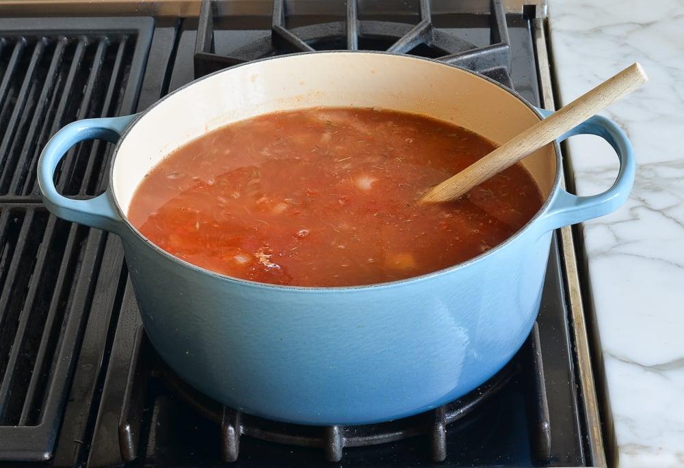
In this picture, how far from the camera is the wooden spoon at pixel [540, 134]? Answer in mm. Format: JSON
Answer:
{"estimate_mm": 788}
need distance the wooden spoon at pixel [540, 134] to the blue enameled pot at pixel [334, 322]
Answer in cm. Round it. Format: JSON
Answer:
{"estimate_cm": 18}
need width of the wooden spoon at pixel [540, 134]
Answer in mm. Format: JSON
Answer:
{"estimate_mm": 13}
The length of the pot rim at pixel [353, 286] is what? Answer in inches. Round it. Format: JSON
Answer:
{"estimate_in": 10}
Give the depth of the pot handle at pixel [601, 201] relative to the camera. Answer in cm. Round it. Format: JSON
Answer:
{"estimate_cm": 76}
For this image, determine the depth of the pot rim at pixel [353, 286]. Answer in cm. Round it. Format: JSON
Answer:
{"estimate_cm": 70}
